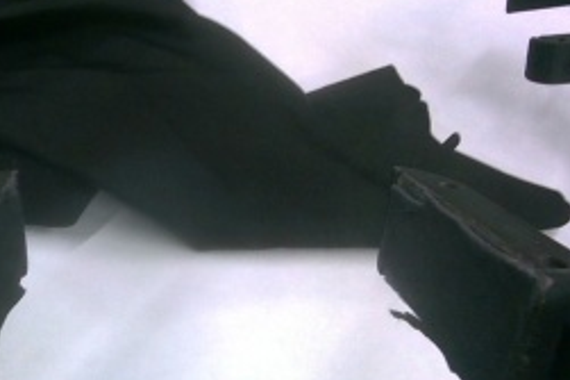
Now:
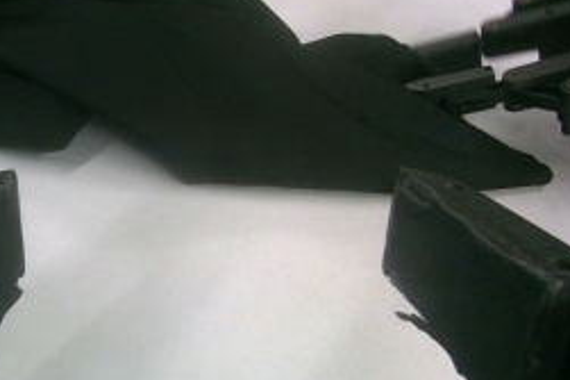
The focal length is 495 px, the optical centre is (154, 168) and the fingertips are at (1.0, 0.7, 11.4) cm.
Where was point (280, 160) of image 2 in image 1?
[289, 219]
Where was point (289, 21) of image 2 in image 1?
[295, 75]
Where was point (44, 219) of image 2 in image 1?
[53, 285]
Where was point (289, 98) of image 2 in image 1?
[297, 159]
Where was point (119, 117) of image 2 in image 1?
[122, 188]
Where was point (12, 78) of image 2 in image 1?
[17, 155]
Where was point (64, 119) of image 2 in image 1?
[71, 196]
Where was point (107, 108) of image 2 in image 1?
[110, 179]
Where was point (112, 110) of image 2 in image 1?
[114, 181]
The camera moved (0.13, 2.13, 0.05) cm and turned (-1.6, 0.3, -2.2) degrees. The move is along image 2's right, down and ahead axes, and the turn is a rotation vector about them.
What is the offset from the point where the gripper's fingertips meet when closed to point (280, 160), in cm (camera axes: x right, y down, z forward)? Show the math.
Match in image 1: (289, 219)
Lens distortion: small
Corrected for the turn = (289, 219) rotated by (1.6, -0.3, 2.2) degrees = (284, 210)
Disparity in y = 210 − 160 = 50 px
Pixels from centre = 210 − 168 = 42 px
Depth = (focal length × move down − pixels from centre × move ahead) / disparity = (495 × 2.13 − 42 × 0.05) / 50 = (1054.35 − 2.1) / 50 = 1052.25 / 50 = 21.0 cm
Right of the camera = (x − centre x) × depth / focal length = (280 − 154) × 21.0 / 495 = 5.3 cm
Down from the camera = (y − centre y) × depth / focal length = (160 − 168) × 21.0 / 495 = -0.3 cm
From the fingertips = (right, down, depth) − fingertips = (5.3, -0.3, 21.0) − (1.0, 0.7, 11.4) = (4.3, -1.0, 9.6) cm
Would closing now pinch that exact spot? no
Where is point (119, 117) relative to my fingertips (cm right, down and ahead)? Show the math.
Match in image 1: (122, 188)
Lens distortion: small
Corrected for the turn = (122, 188) rotated by (1.6, -0.3, 2.2) degrees = (119, 173)
Disparity in y = 173 − 117 = 56 px
Pixels from centre = 173 − 168 = 5 px
Depth = (focal length × move down − pixels from centre × move ahead) / disparity = (495 × 2.13 − 5 × 0.05) / 56 = (1054.35 − 0.25) / 56 = 1054.1 / 56 = 18.8 cm
Right of the camera = (x − centre x) × depth / focal length = (119 − 154) × 18.8 / 495 = -1.3 cm
Down from the camera = (y − centre y) × depth / focal length = (117 − 168) × 18.8 / 495 = -1.9 cm
From the fingertips = (right, down, depth) − fingertips = (-1.3, -1.9, 18.8) − (1.0, 0.7, 11.4) = (-2.3, -2.6, 7.4) cm
Would closing now pinch that exact spot? no
